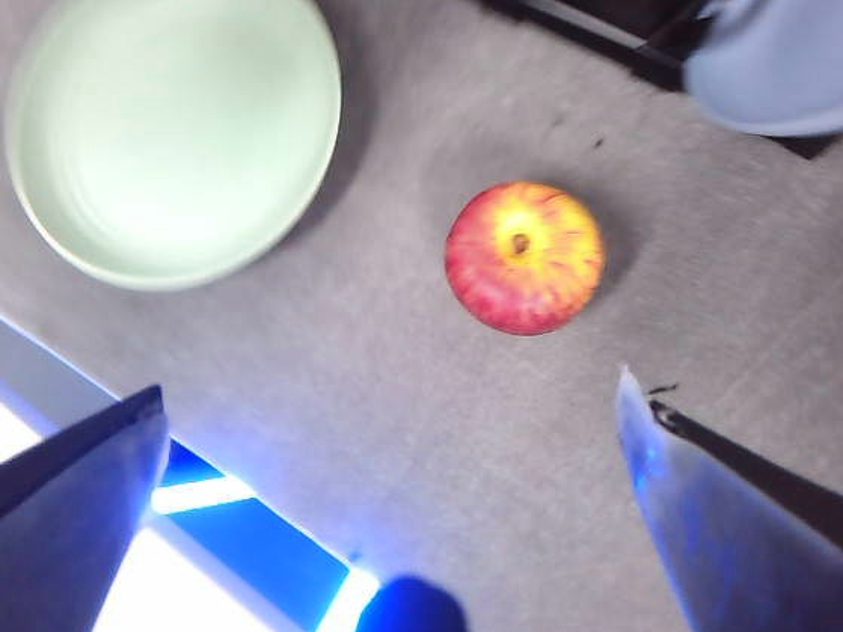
[INFO] shift to point the jaws at the green plate @ (172,124): Left by 129 millimeters; up by 11 millimeters.
[INFO] the apple @ (525,246) lateral side relative to the gripper: Right.
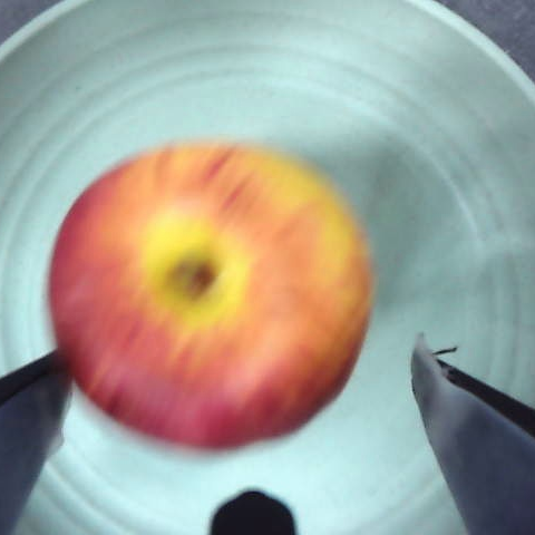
[INFO] shift to point the jaws at the apple @ (210,284): Left by 6 millimeters; up by 37 millimeters.
[INFO] the green plate @ (465,177) lateral side relative to the gripper: Right.
